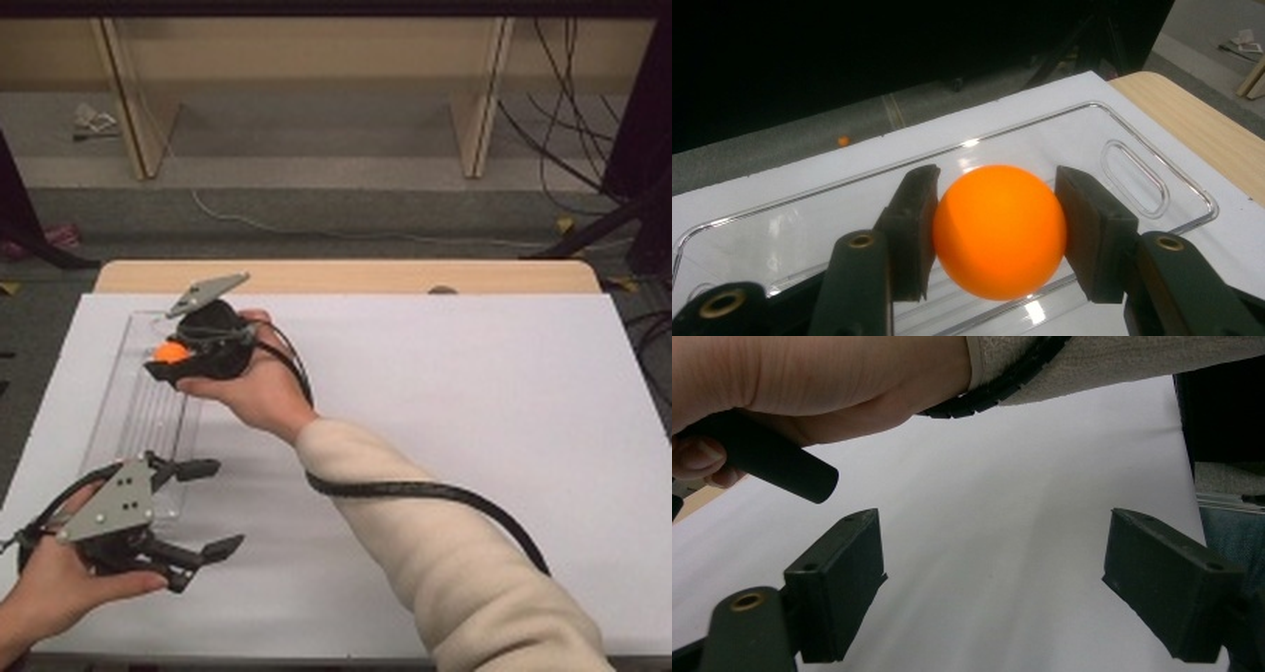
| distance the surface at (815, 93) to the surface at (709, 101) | 252 mm |
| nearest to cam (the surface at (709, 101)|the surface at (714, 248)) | the surface at (714, 248) |
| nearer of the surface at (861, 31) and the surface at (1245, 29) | the surface at (861, 31) |
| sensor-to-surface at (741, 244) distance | 172 mm |
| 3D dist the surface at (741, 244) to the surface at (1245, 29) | 2383 mm |
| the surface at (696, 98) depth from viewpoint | 767 mm |
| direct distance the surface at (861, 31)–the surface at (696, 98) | 449 mm |
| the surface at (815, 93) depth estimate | 892 mm |
